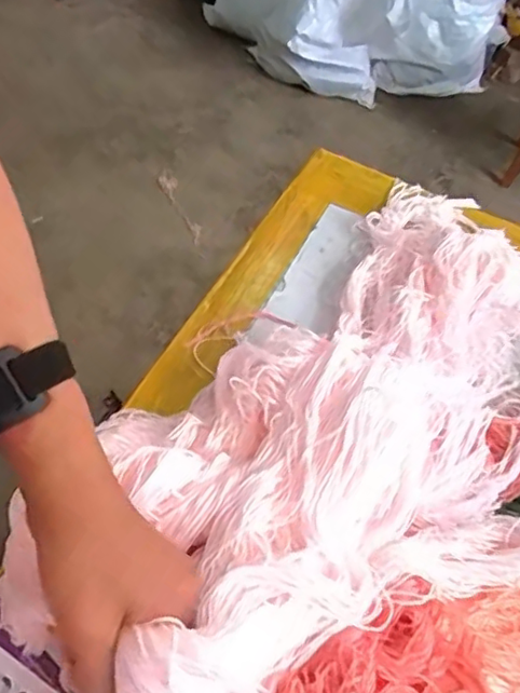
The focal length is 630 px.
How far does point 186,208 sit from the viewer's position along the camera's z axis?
62.84 inches

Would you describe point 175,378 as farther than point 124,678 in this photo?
Yes

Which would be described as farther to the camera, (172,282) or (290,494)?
(172,282)

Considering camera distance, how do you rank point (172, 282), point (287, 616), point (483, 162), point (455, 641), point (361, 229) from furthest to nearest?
point (483, 162) → point (172, 282) → point (361, 229) → point (455, 641) → point (287, 616)

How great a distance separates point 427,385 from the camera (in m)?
0.474

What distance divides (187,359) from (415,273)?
0.216 meters

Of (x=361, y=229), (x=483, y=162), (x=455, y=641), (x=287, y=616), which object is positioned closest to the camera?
(x=287, y=616)

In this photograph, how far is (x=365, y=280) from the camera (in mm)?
568

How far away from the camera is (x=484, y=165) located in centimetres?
177.5

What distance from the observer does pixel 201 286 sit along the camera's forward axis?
4.709 ft

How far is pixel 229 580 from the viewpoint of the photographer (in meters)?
0.358

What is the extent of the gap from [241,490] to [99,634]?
4.67 inches

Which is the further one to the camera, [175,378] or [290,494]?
[175,378]

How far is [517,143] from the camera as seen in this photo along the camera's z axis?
5.712 ft

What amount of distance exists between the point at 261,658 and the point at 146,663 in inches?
2.19

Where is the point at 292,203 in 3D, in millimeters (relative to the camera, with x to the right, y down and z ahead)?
(33, -144, 622)

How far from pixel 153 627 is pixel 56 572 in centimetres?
5.4

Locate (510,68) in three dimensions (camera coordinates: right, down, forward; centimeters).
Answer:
(81.6, -90.1, 195.6)

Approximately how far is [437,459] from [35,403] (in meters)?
0.268

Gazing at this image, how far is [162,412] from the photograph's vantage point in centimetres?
48.3

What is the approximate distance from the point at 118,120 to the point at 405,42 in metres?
0.915

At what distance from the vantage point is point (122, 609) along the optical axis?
0.319 metres

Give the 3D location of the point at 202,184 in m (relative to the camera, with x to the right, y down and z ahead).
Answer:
(-0.151, -0.425, 1.622)
